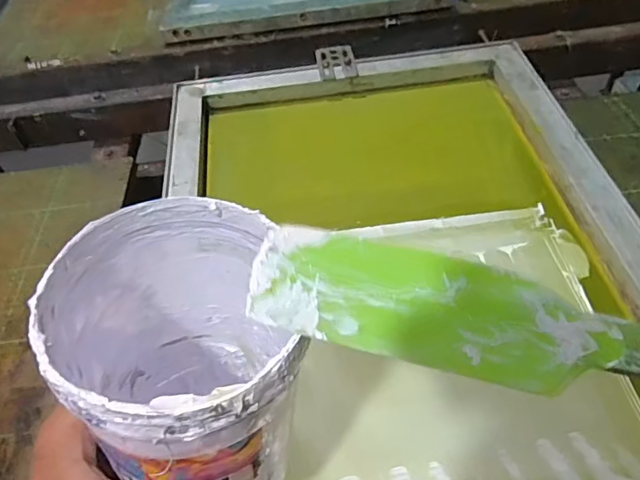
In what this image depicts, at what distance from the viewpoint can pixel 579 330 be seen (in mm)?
188

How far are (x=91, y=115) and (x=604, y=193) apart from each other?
0.660 metres

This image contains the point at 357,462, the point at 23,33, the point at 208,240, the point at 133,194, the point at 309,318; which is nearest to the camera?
the point at 309,318

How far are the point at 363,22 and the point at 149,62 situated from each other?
1.150ft

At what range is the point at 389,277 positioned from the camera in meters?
0.184

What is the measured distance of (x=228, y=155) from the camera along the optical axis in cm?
63.7

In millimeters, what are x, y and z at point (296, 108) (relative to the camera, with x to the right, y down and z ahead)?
(-34, -178, 692)

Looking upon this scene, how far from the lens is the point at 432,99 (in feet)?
2.180

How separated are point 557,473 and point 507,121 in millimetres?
401

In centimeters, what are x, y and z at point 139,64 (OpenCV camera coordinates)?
(-29.6, -28.5, 82.2)

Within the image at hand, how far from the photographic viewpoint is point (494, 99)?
64.8cm

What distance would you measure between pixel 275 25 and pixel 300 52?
0.058 metres

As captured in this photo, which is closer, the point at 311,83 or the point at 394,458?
the point at 394,458

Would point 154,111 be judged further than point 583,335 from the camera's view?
Yes

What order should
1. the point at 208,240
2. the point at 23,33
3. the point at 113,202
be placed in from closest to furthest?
the point at 208,240
the point at 113,202
the point at 23,33

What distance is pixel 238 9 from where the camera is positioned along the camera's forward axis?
840 millimetres

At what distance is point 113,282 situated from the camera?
21.5cm

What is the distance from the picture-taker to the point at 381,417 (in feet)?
1.304

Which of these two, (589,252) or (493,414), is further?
(589,252)

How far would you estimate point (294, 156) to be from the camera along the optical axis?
657 mm

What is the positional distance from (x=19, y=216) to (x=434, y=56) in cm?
58.5

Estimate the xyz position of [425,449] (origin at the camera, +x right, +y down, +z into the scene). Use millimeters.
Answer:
(80, 161, 388)

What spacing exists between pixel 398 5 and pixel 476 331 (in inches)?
29.52
